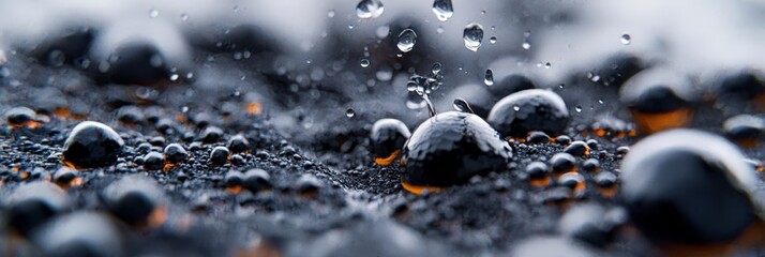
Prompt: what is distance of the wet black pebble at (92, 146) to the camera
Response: 5.5 inches

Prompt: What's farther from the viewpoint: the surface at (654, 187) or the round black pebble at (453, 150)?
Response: the round black pebble at (453, 150)

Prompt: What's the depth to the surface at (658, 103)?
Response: 6.4 inches

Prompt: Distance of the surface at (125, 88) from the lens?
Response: 7.7 inches

